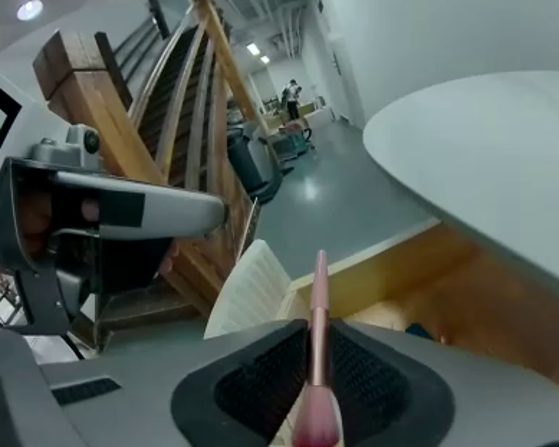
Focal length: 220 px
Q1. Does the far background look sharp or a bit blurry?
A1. The far background looks a bit blurry, with little fine detail visible.

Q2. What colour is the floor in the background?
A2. The floor is grey.

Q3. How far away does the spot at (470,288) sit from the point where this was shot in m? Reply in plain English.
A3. That's 0.228 m.

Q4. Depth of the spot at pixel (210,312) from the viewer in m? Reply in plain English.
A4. It's about 0.906 m away.

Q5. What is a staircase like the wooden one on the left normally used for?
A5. It is used for walking up or down between different levels of a building.

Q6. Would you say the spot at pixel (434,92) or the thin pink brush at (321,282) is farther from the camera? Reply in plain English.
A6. Farther: the spot at pixel (434,92)

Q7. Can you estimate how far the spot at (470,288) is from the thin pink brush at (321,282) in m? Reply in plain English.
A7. Estimated: 0.258 m.

